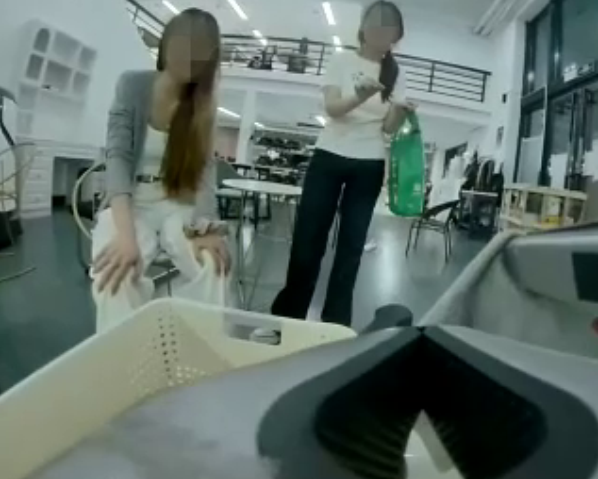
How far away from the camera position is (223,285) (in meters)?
0.90

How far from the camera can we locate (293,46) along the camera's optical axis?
5.46 metres

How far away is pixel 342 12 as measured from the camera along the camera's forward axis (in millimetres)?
4875

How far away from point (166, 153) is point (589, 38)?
4595 millimetres

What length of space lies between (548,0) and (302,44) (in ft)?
16.20

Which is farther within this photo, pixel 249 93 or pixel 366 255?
pixel 249 93

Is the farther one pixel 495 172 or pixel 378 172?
pixel 495 172

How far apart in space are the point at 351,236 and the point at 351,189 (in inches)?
8.60

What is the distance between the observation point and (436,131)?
5.09m

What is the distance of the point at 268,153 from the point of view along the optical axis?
5.82 m

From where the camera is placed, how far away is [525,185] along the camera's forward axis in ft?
5.35

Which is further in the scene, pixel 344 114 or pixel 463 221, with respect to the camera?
pixel 463 221

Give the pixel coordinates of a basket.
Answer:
(85, 395)

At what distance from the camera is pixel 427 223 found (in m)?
2.81

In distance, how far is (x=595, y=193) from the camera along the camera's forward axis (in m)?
1.95

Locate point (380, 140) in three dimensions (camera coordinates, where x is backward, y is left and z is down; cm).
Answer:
(-113.3, -32.8, -42.2)

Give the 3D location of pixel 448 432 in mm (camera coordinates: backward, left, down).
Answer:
(-85, -45, 72)

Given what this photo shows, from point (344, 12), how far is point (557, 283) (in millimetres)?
6765
